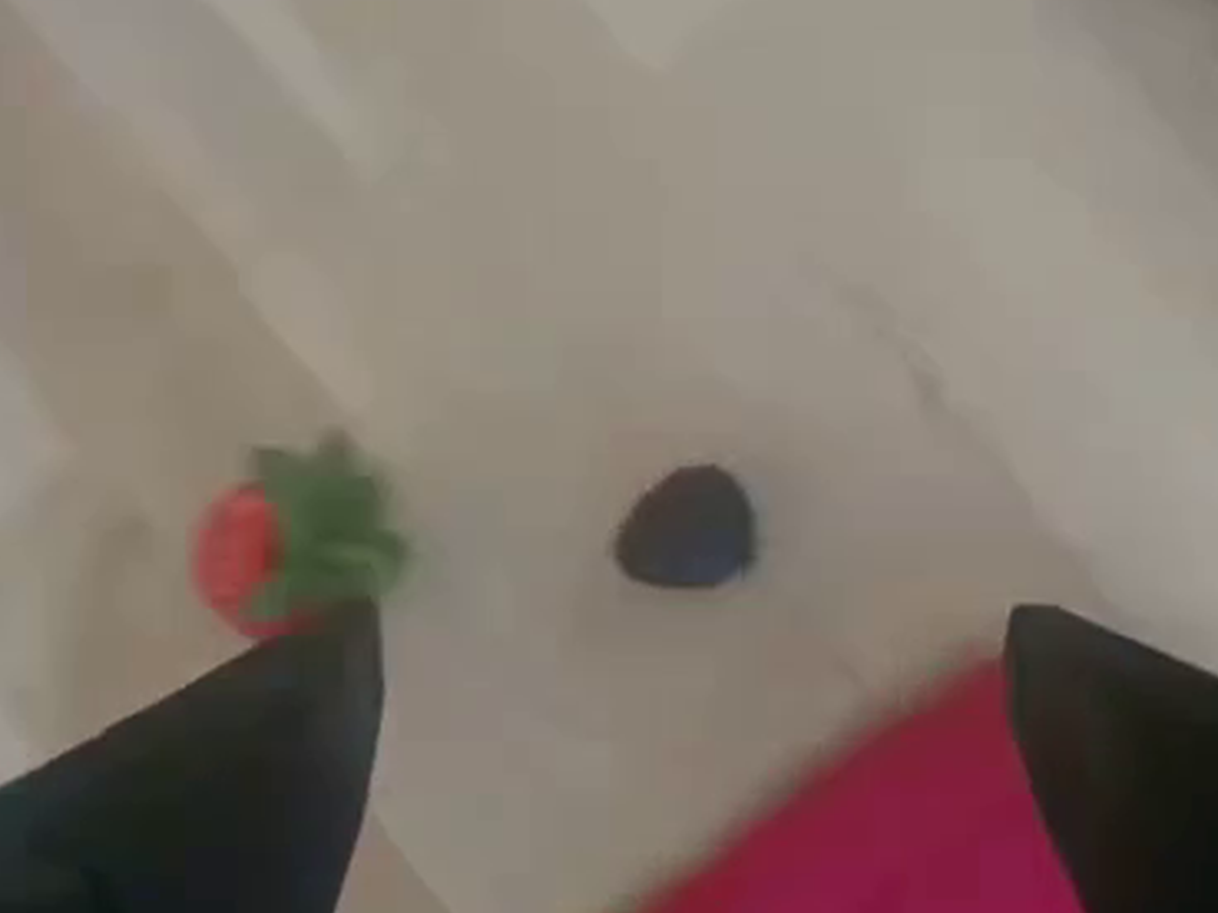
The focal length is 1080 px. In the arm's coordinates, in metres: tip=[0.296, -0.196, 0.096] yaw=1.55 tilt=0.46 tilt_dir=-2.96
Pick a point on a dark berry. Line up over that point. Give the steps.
Dark berry: at (686, 527)
Going straight down, the gripper lands at: (708, 627)
Offset right in the picture ≈ -0.004 m
Offset up in the picture ≈ 0.018 m
Picture right, in the arm's axes = (cos(yaw), sin(yaw)) = (cos(1.55), sin(1.55)) = (0.021, 1.000)
Picture up, in the arm's axes = (-sin(yaw), cos(yaw)) = (-1.000, 0.021)
Move = offset right · picture right + offset up · picture up = -0.004 · (0.021, 1.000) + 0.018 · (-1.000, 0.021) = (-0.018, -0.004) m
Goal = tip + move = (0.296, -0.196) + (-0.018, -0.004) = (0.278, -0.200) m
Distance to move = √((-0.018)² + (-0.004)²) = 0.018 m
Lined up already (within 0.02 m)? 0.018 < 0.02, so yes
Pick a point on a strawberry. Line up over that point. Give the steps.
Strawberry: at (279, 540)
Going straight down, the gripper lands at: (708, 627)
Offset right in the picture ≈ -0.074 m
Offset up in the picture ≈ 0.014 m
Picture right, in the arm's axes = (cos(yaw), sin(yaw)) = (cos(1.55), sin(1.55)) = (0.021, 1.000)
Picture up, in the arm's axes = (-sin(yaw), cos(yaw)) = (-1.000, 0.021)
Move = offset right · picture right + offset up · picture up = -0.074 · (0.021, 1.000) + 0.014 · (-1.000, 0.021) = (-0.016, -0.074) m
Goal = tip + move = (0.296, -0.196) + (-0.016, -0.074) = (0.280, -0.270) m
Distance to move = √((-0.016)² + (-0.074)²) = 0.076 m
Lined up already (within 0.02 m)? 0.076 ≥ 0.02, so no
